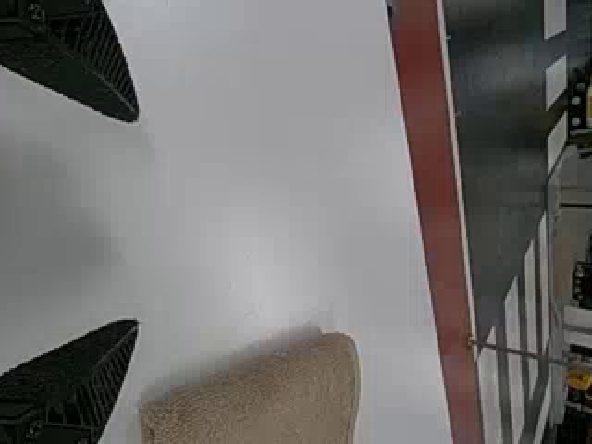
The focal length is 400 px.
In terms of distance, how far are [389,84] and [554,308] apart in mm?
7205

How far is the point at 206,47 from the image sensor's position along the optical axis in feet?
0.81

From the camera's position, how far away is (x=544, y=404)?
240.47 inches

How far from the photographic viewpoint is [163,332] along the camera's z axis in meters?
0.23

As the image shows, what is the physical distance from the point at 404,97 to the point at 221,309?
88.14 inches

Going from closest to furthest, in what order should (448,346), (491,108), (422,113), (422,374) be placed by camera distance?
(422,374), (422,113), (448,346), (491,108)

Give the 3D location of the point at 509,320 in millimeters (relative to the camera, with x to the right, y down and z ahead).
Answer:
(2264, 1050, 4226)

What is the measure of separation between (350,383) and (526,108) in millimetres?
5025

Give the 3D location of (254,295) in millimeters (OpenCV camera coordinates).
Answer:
(-30, 52, 286)

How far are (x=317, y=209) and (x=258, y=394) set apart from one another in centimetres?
15.0

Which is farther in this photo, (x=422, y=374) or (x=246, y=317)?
(x=422, y=374)

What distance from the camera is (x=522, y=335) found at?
184.35 inches

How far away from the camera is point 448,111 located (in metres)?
2.74

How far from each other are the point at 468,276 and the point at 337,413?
3107 millimetres

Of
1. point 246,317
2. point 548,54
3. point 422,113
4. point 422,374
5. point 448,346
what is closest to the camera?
point 246,317

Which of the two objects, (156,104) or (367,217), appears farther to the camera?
(367,217)

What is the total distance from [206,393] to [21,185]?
0.532 feet

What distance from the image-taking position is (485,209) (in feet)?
11.18

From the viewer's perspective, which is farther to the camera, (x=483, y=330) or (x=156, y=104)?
(x=483, y=330)

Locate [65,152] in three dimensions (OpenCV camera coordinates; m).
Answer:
(-0.109, -0.033, 0.188)

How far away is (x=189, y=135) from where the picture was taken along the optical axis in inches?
9.43

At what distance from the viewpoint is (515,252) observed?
4293 mm

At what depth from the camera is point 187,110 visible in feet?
0.78
